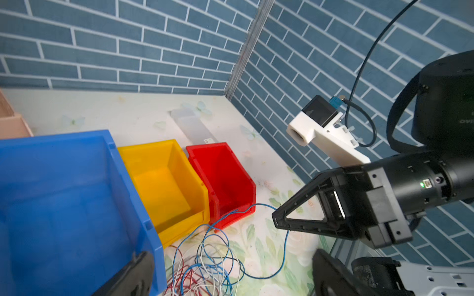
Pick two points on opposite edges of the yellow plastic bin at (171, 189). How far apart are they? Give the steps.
Real size ≈ 17.9 cm
Edge pixels: (149, 143), (191, 231)
Size in pixels = √((191 - 149)² + (231 - 143)²) = 98 px
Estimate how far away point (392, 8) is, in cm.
41.3
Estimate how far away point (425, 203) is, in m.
0.144
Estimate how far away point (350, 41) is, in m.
0.481
